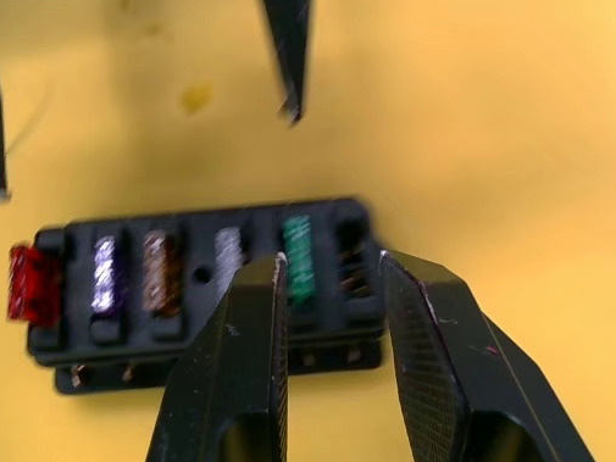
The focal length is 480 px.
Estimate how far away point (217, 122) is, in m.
0.163
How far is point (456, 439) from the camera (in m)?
0.061
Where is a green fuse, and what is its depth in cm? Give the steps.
Position in the image: (295, 226)
Edge pixels: (295, 217), (302, 301)
Span in pixels = sqrt((302 - 295)^2 + (301 - 217)^2) = 84 px
Physical span: about 2.1 cm
Distance = focal length * physical span / span in pixels = 480 * 2.1 / 84 = 12.0 cm
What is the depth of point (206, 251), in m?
0.123
